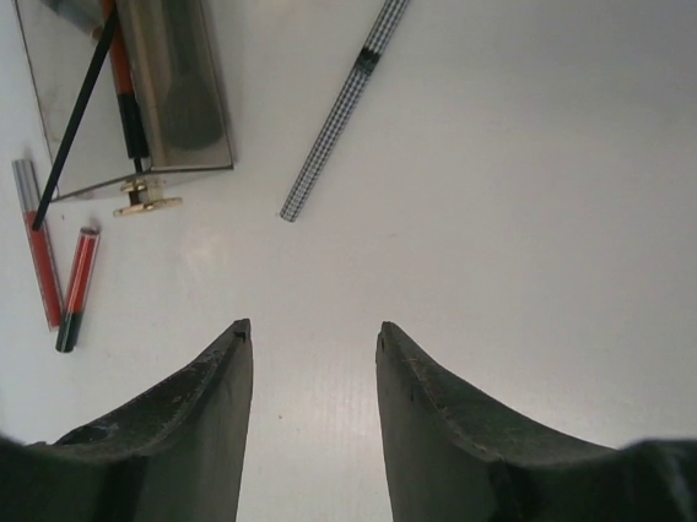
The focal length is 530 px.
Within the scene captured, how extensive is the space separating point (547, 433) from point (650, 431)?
0.175 meters

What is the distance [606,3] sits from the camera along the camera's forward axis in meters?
0.206

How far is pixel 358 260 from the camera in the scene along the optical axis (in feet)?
0.894

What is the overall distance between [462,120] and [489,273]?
69 millimetres

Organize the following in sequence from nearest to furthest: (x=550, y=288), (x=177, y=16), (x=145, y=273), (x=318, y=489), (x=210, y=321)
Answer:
1. (x=550, y=288)
2. (x=177, y=16)
3. (x=318, y=489)
4. (x=210, y=321)
5. (x=145, y=273)

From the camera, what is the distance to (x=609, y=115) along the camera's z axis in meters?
0.211

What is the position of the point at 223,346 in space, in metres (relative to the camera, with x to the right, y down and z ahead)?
(-0.029, 0.020, 0.122)

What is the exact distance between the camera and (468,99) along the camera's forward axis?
235 millimetres

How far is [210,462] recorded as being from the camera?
0.084 metres

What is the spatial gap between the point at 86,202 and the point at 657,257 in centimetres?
34.6

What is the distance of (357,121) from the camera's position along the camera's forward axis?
0.261 meters

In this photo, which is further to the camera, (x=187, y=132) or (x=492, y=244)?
(x=187, y=132)

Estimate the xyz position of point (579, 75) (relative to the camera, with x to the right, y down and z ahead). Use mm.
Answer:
(91, -73, 214)

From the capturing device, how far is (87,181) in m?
0.362

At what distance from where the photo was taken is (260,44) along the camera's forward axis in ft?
0.919

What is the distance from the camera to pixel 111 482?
0.045 metres

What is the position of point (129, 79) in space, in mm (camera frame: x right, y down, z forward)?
(-130, -108, 308)

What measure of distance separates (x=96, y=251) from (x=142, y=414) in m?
0.324

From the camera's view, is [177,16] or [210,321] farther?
[210,321]

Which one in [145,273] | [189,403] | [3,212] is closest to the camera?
[189,403]

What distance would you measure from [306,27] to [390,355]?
20.4 cm

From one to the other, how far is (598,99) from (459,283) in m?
0.095

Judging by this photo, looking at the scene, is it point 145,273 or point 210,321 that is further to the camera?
point 145,273
